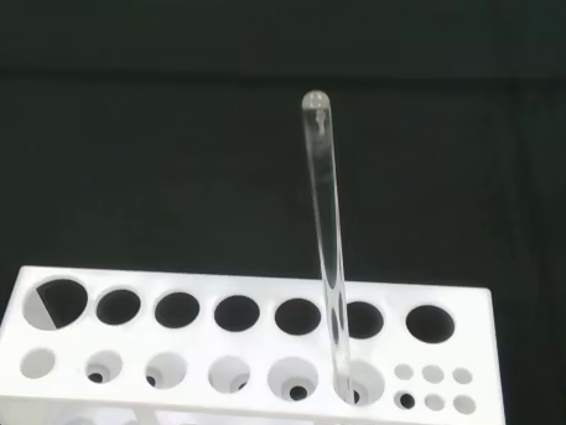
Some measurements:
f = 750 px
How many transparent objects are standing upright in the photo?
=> One
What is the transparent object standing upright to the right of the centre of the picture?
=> A glass rod
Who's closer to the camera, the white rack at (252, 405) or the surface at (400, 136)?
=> the white rack at (252, 405)
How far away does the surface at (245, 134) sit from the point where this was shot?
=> 54.9 centimeters
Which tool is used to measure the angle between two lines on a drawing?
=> A protractor
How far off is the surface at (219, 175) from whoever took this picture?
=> 52.4 centimeters
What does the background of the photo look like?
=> The background is a plain, very dark surface.
